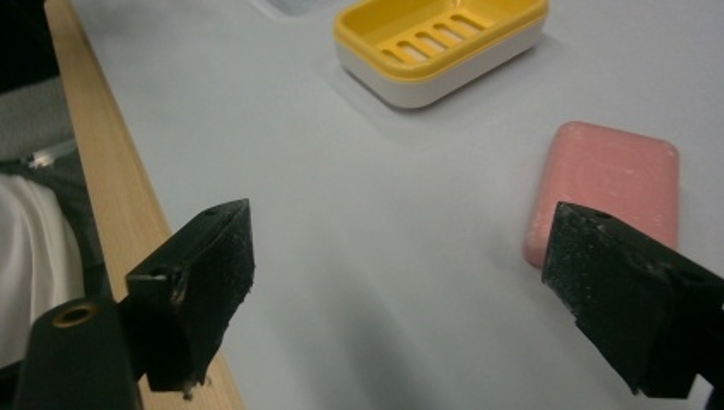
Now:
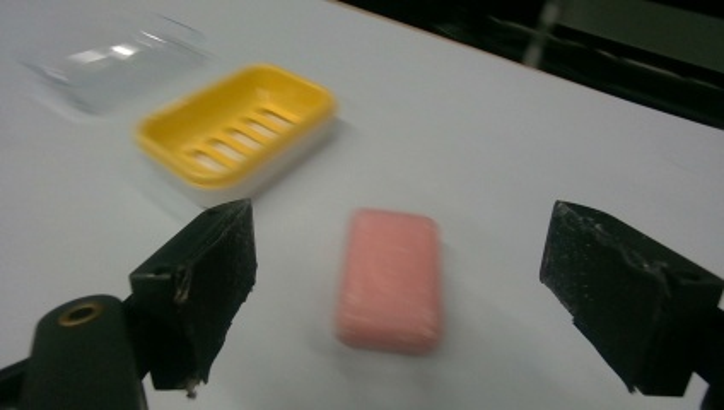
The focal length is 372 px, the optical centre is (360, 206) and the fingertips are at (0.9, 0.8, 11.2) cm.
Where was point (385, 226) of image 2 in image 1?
[605, 143]
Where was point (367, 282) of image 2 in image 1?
[574, 198]
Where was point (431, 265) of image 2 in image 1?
[667, 195]
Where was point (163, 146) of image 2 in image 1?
[359, 35]
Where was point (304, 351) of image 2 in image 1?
[485, 262]
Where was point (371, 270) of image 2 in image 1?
[583, 187]
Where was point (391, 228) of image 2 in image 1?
[615, 146]
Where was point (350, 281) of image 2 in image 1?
[550, 193]
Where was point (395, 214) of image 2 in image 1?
[619, 132]
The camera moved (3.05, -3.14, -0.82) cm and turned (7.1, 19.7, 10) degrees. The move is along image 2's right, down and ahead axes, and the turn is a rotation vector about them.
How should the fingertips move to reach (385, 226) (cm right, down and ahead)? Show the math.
Match in image 1: (605, 143)
Lens distortion: small
With the camera's turn undone = (605, 143) rotated by (-7.1, -19.7, -10) degrees = (440, 170)
Shift in y = 170 - 226 = -56 px
Pixels from centre = 170 - 206 = -36 px
Depth = (focal length * move down - pixels from centre * move ahead) / shift = (372 * (-3.14) - (-36) * (-0.82)) / (-56) = (-1168.08 - 29.52) / (-56) = -1197.6 / (-56) = 21.4 cm
Right of the camera = (x - centre x) * depth / focal length = (385 - 360) * 21.4 / 372 = 1.4 cm
Down from the camera = (y - centre y) * depth / focal length = (226 - 206) * 21.4 / 372 = 1.2 cm
From the fingertips = (right, down, depth) - fingertips = (1.4, 1.2, 21.4) - (0.9, 0.8, 11.2) = (0.5, 0.4, 10.2) cm
Between the fingers? no
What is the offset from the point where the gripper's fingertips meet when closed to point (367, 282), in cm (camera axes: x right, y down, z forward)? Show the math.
Match in image 1: (574, 198)
Lens distortion: small
With the camera's turn undone = (574, 198) rotated by (-7.1, -19.7, -10) degrees = (427, 220)
Shift in y = 220 - 282 = -62 px
Pixels from centre = 220 - 206 = 14 px
Depth = (focal length * move down - pixels from centre * move ahead) / shift = (372 * (-3.14) - 14 * (-0.82)) / (-62) = (-1168.08 - (-11.48)) / (-62) = -1156.6 / (-62) = 18.7 cm
Right of the camera = (x - centre x) * depth / focal length = (367 - 360) * 18.7 / 372 = 0.4 cm
Down from the camera = (y - centre y) * depth / focal length = (282 - 206) * 18.7 / 372 = 3.8 cm
From the fingertips = (right, down, depth) - fingertips = (0.4, 3.8, 18.7) - (0.9, 0.8, 11.2) = (-0.5, 3.0, 7.5) cm
Between the fingers? no
